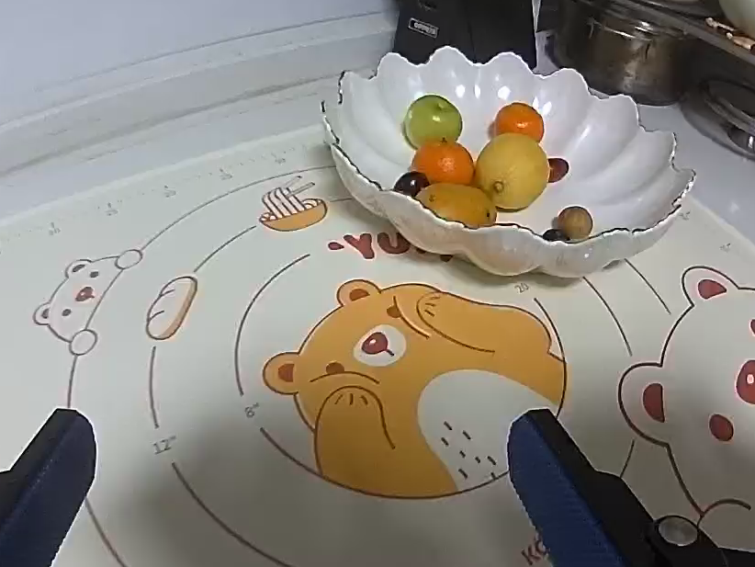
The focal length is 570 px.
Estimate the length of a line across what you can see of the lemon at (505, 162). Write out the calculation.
Actual span ~ 5.4 cm
Opposite edges: (487, 142), (538, 197)
Apparent span = sqrt((538 - 487)**2 + (197 - 142)**2) = 75 px
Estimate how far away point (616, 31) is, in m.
0.55
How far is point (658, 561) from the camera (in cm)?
6.3
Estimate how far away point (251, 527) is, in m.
0.24
